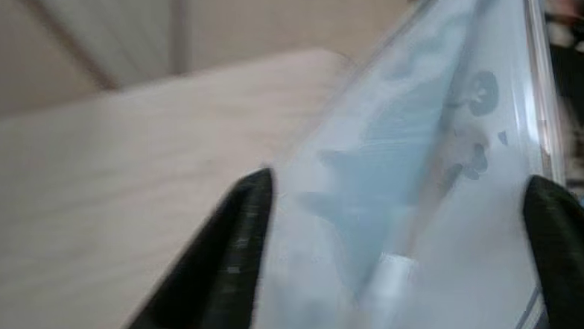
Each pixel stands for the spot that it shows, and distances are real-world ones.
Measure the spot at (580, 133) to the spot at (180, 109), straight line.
15.2 inches.

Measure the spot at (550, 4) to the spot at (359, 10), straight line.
39.5 inches.

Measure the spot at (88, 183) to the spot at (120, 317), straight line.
4.1 inches.

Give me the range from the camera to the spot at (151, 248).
12.6 inches.

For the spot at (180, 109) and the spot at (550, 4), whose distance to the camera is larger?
The spot at (550, 4).

